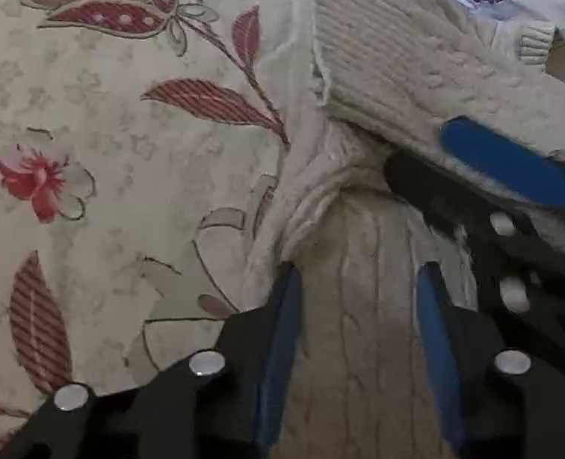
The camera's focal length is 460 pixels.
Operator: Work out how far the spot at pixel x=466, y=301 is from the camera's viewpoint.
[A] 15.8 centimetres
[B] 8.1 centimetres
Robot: A
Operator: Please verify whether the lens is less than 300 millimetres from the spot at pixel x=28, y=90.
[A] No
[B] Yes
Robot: B
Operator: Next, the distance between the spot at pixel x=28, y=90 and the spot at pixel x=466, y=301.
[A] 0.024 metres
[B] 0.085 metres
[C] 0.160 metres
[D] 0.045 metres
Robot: C
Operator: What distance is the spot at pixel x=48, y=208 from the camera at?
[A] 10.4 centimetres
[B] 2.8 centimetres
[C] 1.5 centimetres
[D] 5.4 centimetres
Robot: A
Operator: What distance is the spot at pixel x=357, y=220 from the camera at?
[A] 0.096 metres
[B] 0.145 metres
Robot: B
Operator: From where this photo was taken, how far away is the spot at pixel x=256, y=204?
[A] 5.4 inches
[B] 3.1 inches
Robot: A
